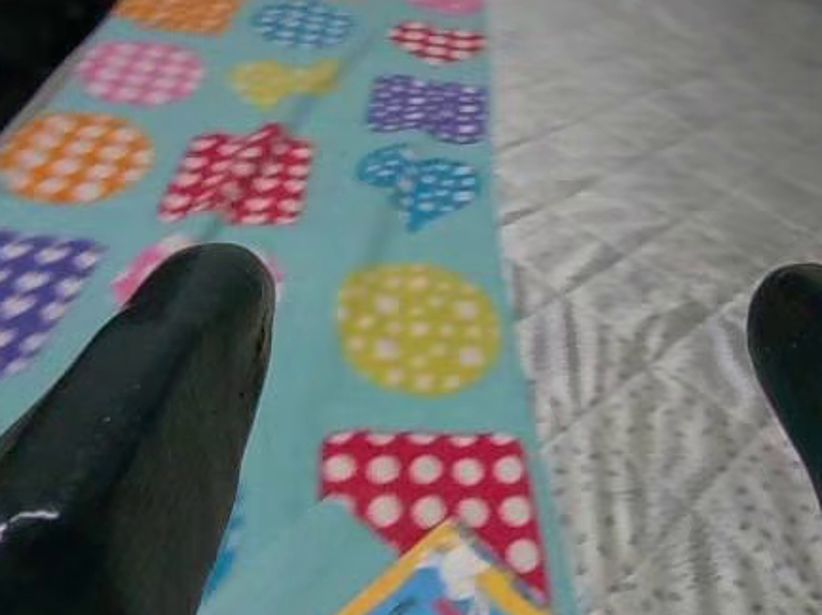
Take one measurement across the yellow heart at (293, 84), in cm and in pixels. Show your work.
Actual size ≈ 10.9 cm
Edges: (232, 84), (335, 84)
Size in the image = 335 - 232 = 103 px
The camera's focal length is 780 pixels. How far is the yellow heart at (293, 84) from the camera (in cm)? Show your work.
Depth = focal length * actual size / size in the image = 780 * 10.9 / 103 = 82.5 cm
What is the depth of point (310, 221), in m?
0.666
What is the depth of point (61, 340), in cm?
52.3
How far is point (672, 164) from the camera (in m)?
0.866
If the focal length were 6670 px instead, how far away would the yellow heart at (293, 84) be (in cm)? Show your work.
Depth = focal length * actual size / size in the image = 6670 * 10.9 / 103 = 705.9 cm
